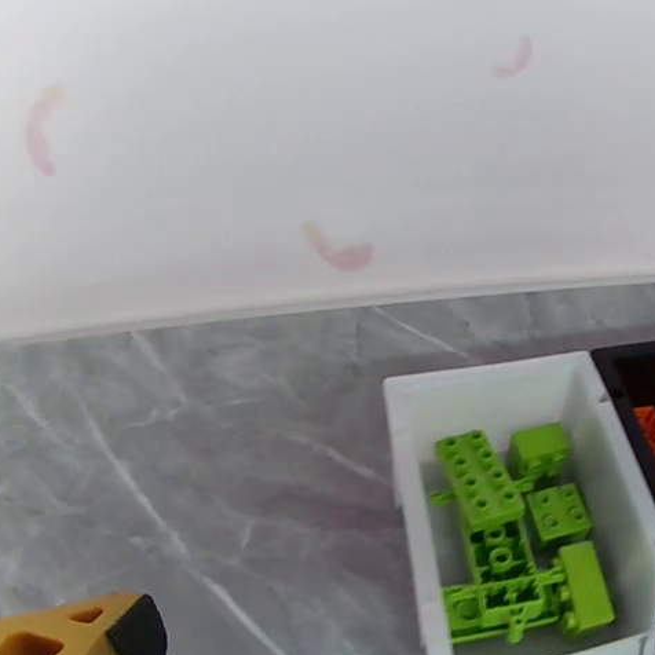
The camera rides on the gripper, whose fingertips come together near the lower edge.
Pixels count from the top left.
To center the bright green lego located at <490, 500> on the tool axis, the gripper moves 2 inches to the right and 5 inches down.
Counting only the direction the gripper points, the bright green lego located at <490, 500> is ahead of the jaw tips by 7 inches.
